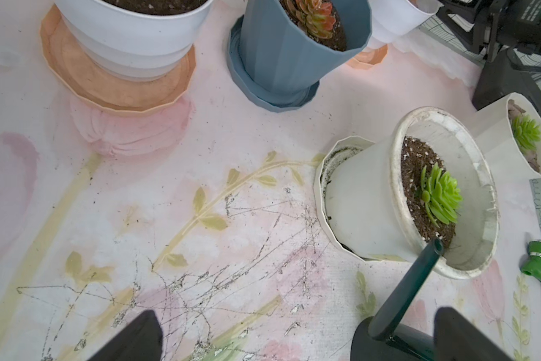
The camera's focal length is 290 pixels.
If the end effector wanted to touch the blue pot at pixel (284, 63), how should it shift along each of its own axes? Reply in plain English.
The fingertips will meet the blue pot at pixel (284, 63) after a gripper-frame move of 1.4 centimetres to the left, 4.0 centimetres up and 25.6 centimetres forward.
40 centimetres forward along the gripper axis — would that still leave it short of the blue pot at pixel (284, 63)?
no
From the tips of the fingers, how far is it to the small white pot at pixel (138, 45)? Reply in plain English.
The distance separating the small white pot at pixel (138, 45) from the fingertips is 23.0 centimetres.
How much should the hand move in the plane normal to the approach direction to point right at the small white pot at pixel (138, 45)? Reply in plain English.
To line the gripper up with the small white pot at pixel (138, 45) in its own frame, it should move 12.7 centimetres to the left and 6.4 centimetres up.
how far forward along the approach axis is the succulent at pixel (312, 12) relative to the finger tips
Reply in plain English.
The along-axis distance from the fingertips to the succulent at pixel (312, 12) works out to 28.2 centimetres.
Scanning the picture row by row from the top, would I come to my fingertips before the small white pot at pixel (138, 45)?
No.
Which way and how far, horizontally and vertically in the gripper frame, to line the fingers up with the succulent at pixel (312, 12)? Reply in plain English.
The sideways and vertical offset from the gripper's axis to the succulent at pixel (312, 12) is 1.7 centimetres to the right and 8.5 centimetres up.
